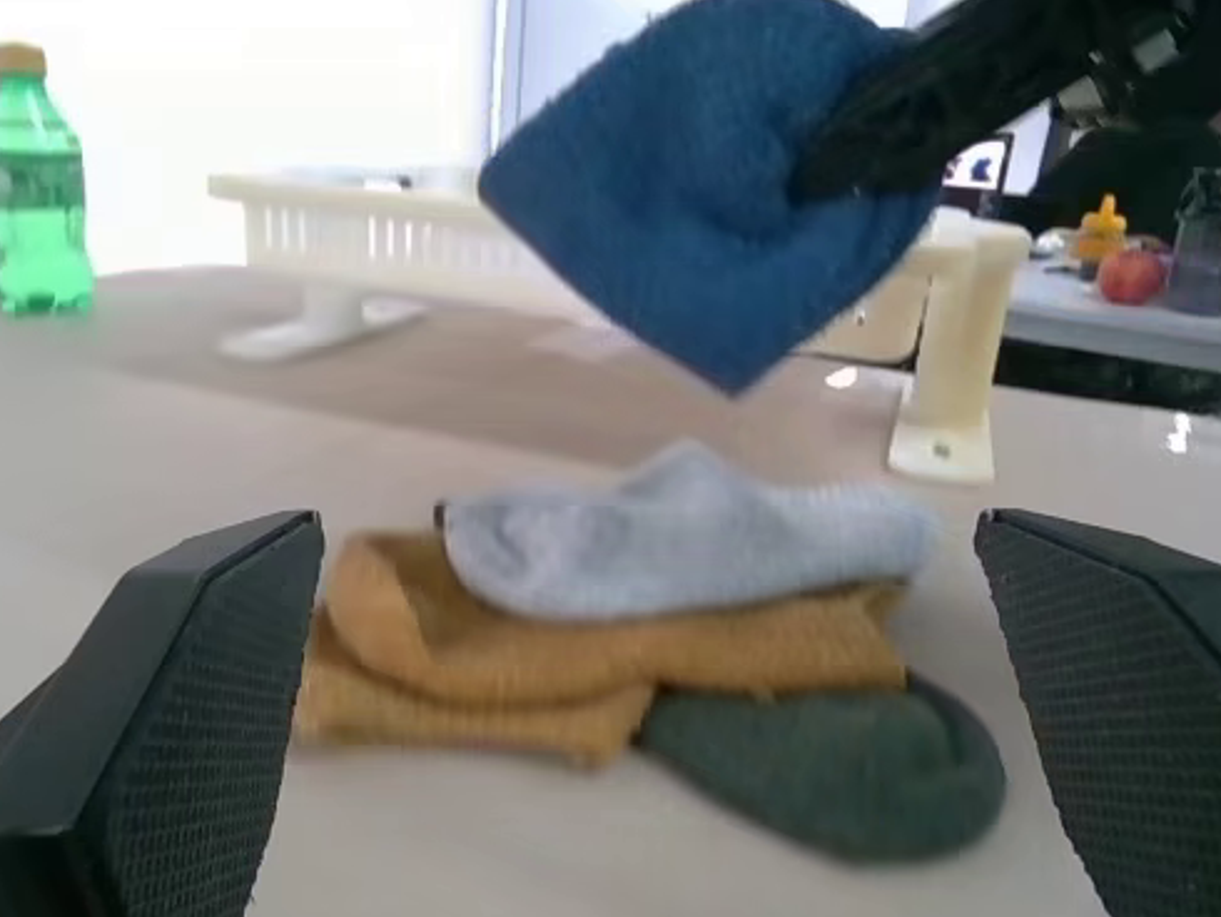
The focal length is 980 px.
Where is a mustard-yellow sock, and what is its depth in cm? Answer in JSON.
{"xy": [514, 654], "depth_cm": 24.2}
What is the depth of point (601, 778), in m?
0.22
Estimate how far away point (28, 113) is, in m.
0.62
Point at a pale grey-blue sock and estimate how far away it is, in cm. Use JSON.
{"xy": [686, 544], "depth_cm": 28.1}
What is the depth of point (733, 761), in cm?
22.1
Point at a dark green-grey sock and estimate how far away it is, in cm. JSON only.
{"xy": [836, 768], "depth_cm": 21.5}
